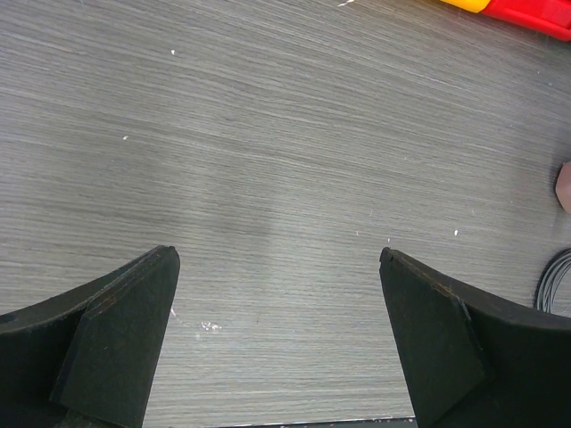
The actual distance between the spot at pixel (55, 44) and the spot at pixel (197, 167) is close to 0.12 m.
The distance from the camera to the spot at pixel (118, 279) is 0.10 m.
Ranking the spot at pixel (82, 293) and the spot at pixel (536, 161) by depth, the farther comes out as the spot at pixel (536, 161).
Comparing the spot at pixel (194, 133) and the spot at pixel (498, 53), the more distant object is the spot at pixel (498, 53).
